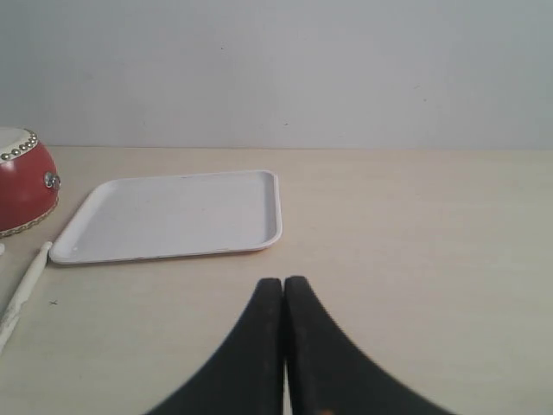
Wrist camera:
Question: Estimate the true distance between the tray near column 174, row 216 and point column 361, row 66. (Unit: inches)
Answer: Around 13.7 inches

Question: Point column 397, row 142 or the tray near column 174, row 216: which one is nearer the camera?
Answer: The tray near column 174, row 216

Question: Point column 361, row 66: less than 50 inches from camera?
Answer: Yep

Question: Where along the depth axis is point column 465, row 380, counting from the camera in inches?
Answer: Around 12.7 inches

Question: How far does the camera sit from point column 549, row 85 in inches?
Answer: Around 23.7 inches

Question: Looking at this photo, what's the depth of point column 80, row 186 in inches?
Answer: Around 25.6 inches

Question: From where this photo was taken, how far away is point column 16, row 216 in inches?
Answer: Around 20.9 inches

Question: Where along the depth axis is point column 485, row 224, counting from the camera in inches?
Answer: Around 19.6 inches

